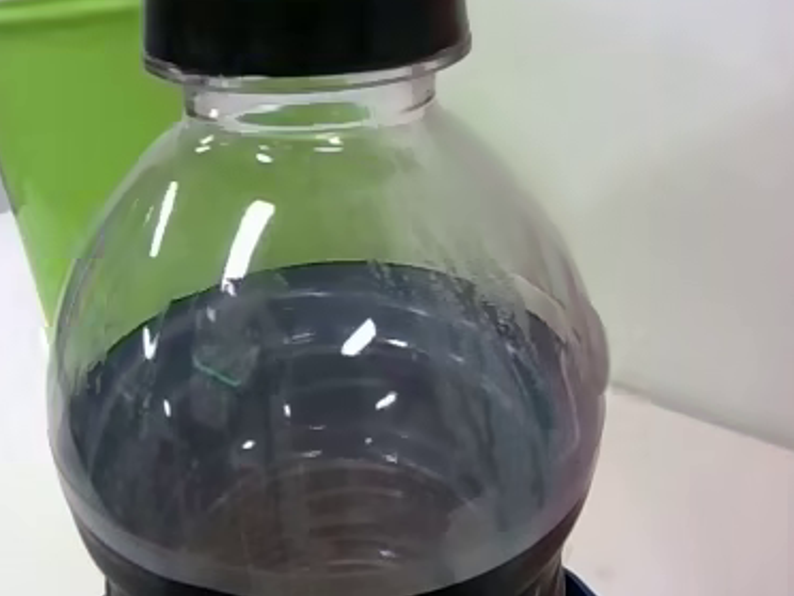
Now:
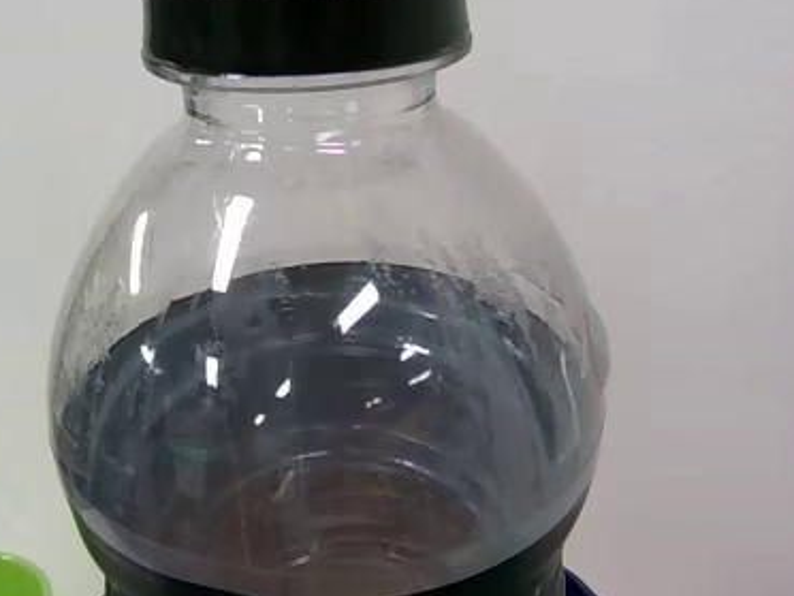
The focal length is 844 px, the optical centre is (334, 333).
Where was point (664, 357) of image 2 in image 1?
out of view
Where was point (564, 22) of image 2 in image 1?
out of view
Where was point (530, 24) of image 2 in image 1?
out of view
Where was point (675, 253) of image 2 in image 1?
out of view
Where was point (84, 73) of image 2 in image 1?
out of view
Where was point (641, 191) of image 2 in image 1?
out of view
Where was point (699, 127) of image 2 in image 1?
out of view
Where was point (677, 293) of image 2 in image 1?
out of view
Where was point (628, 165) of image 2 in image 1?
out of view
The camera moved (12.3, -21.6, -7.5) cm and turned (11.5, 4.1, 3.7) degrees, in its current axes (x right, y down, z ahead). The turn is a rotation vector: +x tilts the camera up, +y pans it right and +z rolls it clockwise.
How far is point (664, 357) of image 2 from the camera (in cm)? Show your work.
In image 1: out of view, so can't triangulate
Depth by eye ≈ 27.7 cm
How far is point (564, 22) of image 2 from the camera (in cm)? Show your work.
In image 1: out of view, so can't triangulate
Depth by eye ≈ 26.2 cm
